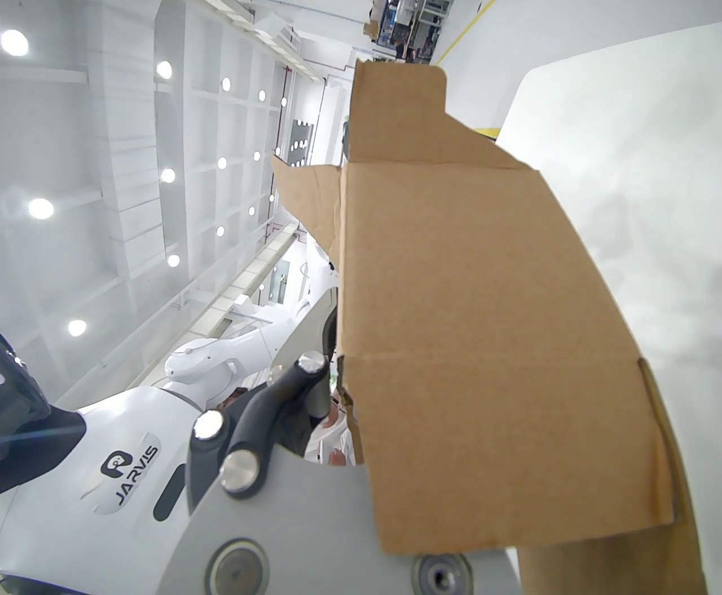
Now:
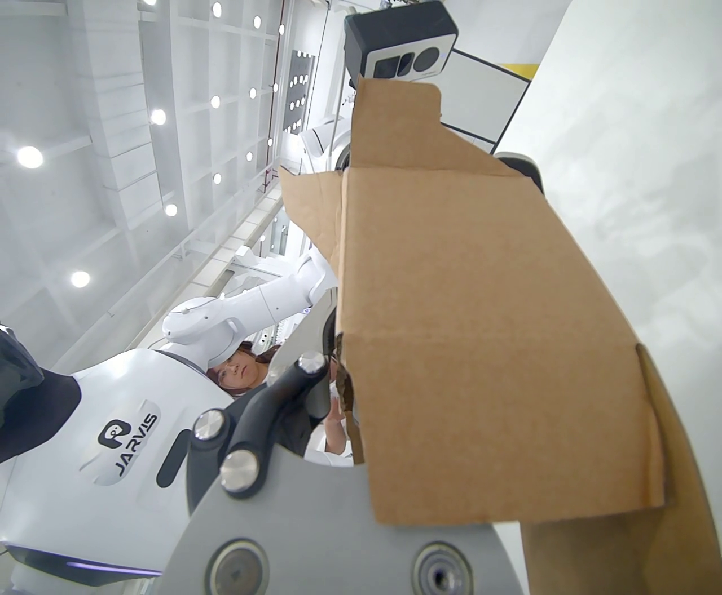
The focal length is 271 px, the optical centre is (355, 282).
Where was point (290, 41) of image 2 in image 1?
[291, 112]
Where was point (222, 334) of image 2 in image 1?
[221, 375]
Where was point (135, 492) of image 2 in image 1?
[133, 522]
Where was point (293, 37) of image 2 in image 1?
[293, 108]
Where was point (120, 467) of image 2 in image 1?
[120, 497]
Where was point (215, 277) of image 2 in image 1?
[212, 326]
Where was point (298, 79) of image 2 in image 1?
[298, 143]
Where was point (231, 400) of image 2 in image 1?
hidden
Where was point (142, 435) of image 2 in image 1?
[143, 466]
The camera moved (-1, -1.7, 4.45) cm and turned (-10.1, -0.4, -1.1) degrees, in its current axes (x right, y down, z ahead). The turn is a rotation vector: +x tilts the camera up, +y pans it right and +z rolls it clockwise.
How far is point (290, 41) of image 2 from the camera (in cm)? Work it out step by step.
In image 1: (291, 112)
Lens distortion: too large to triangulate
Depth ≈ 578.8 cm
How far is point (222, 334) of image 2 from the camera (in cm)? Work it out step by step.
In image 1: (221, 375)
Lens distortion: small
With the camera's turn undone = (221, 375) rotated by (10.1, 0.4, 1.1) degrees = (228, 322)
Disparity in y = 322 - 334 = -12 px
Pixels from centre = 322 - 282 = 40 px
Depth = (focal length * move down - pixels from centre * move ahead) / disparity = (271 * (-1.7) - 40 * 4.45) / (-12) = (-460.7 - 178) / (-12) = -638.7 / (-12) = 53.2 cm
